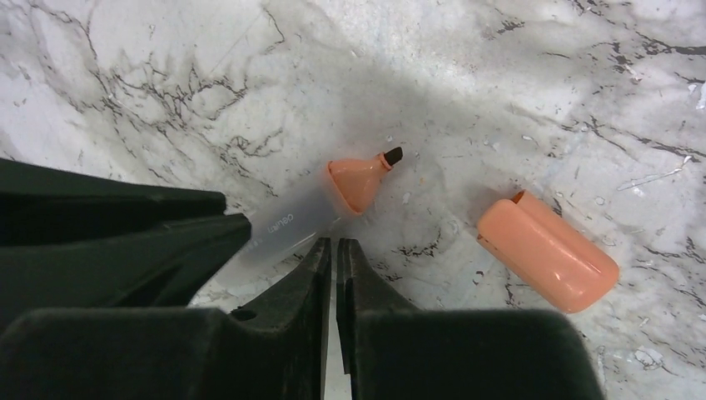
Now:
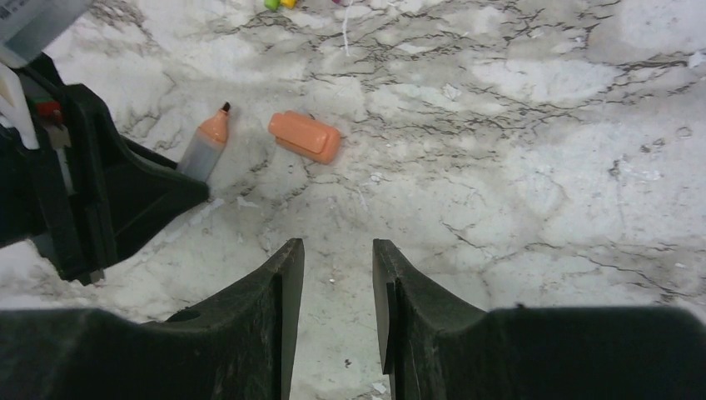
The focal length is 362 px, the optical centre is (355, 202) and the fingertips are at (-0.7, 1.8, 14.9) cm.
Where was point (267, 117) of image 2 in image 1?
[461, 170]
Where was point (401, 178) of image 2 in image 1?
[698, 379]
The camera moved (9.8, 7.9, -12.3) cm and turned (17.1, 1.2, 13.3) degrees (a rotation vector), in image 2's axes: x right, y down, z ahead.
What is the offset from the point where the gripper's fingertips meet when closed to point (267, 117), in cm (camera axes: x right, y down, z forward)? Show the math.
In image 1: (461, 170)
Lens distortion: small
Without the rotation = (461, 170) rotated by (-17.1, -1.2, -13.3) degrees = (456, 255)
Parallax in x = 456 - 267 = 189 px
Pixels from centre = 456 - 355 = 101 px
Depth = (focal length * move right - pixels from centre * move ahead) / parallax = (362 * 9.8 - 101 * (-12.3)) / 189 = (3547.6 - (-1242.3)) / 189 = 4789.9 / 189 = 25.3 cm
Right of the camera = (x - centre x) * depth / focal length = (267 - 355) * 25.3 / 362 = -6.2 cm
Down from the camera = (y - centre y) * depth / focal length = (117 - 202) * 25.3 / 362 = -5.9 cm
From the fingertips = (right, down, depth) - fingertips = (-6.2, -5.9, 25.3) - (-0.7, 1.8, 14.9) = (-5.5, -7.7, 10.4) cm
Is that point where the fingertips would close? no
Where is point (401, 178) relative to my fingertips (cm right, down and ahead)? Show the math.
In image 1: (698, 379)
Lens distortion: small
Without the rotation = (698, 379) rotated by (-17.1, -1.2, -13.3) degrees = (793, 426)
Parallax in x = 793 - 401 = 392 px
Pixels from centre = 793 - 355 = 438 px
Depth = (focal length * move right - pixels from centre * move ahead) / parallax = (362 * 9.8 - 438 * (-12.3)) / 392 = (3547.6 - (-5387.4)) / 392 = 8935 / 392 = 22.8 cm
Right of the camera = (x - centre x) * depth / focal length = (401 - 355) * 22.8 / 362 = 2.9 cm
Down from the camera = (y - centre y) * depth / focal length = (178 - 202) * 22.8 / 362 = -1.5 cm
From the fingertips = (right, down, depth) - fingertips = (2.9, -1.5, 22.8) - (-0.7, 1.8, 14.9) = (3.6, -3.3, 7.9) cm
Is that point where the fingertips would close? no
